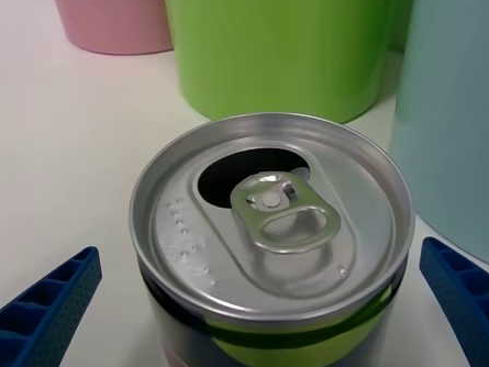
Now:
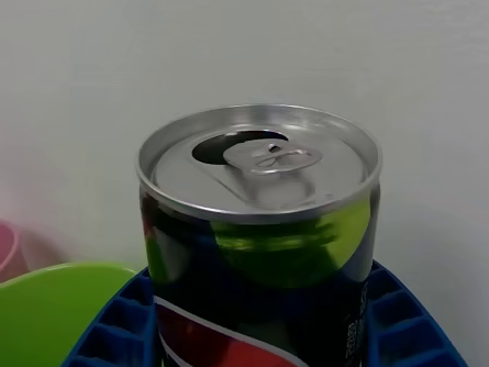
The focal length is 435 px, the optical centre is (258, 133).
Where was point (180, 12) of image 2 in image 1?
out of view
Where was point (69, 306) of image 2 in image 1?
out of view
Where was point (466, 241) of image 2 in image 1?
out of view
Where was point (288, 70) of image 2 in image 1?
out of view
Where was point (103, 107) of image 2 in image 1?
out of view
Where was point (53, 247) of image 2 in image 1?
out of view
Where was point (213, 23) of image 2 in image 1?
out of view
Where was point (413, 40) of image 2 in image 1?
out of view
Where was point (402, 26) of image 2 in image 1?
out of view
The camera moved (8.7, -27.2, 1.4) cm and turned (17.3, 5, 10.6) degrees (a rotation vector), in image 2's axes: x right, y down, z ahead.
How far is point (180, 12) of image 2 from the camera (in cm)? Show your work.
Match in image 1: out of view, so can't triangulate
Estimated depth ≈ 21.5 cm
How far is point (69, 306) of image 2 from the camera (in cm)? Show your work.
Match in image 1: out of view, so can't triangulate
Estimated depth ≈ 31.0 cm
